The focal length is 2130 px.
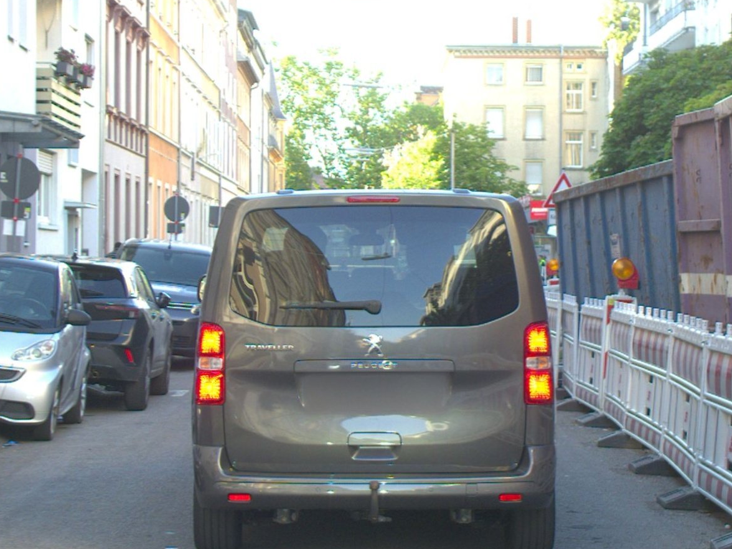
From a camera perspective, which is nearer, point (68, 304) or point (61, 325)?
point (61, 325)

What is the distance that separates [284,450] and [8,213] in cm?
2253

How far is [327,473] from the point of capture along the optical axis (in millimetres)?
10121

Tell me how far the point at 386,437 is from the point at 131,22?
4123 centimetres

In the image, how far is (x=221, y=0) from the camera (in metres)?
78.8

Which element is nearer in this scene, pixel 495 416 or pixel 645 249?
pixel 495 416

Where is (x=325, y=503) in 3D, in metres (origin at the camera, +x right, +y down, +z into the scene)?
(-0.19, 1.06, 9.99)

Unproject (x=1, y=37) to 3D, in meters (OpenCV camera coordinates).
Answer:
(-5.56, -3.60, 32.36)

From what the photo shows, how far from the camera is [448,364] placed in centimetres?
1010

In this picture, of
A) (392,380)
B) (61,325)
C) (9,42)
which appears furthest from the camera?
(9,42)

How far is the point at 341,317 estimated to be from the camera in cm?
1007

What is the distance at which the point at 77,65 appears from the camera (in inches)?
1505

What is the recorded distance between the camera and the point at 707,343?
1434cm

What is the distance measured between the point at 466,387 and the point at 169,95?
51182 millimetres

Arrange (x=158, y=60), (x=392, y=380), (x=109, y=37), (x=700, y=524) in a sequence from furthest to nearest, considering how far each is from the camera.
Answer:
(x=158, y=60), (x=109, y=37), (x=700, y=524), (x=392, y=380)

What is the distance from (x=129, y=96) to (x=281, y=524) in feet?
134

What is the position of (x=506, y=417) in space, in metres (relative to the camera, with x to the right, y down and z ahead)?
(0.67, 0.67, 10.14)

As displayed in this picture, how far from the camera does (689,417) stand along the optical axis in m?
15.3

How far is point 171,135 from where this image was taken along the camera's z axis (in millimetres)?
60601

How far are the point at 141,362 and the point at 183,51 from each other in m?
42.4

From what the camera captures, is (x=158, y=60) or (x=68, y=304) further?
(x=158, y=60)

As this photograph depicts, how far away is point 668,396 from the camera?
16368 mm

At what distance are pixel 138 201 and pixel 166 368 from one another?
30.9 meters
